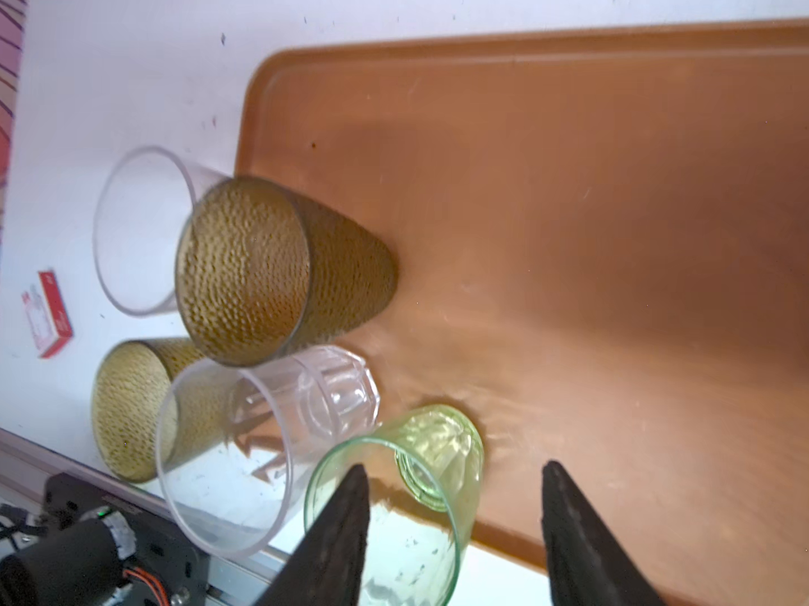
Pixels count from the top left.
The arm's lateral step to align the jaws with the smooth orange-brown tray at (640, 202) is 4.1 in right.
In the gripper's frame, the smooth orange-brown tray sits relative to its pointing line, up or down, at 1.0 in up.
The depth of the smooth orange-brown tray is 7.9 in.
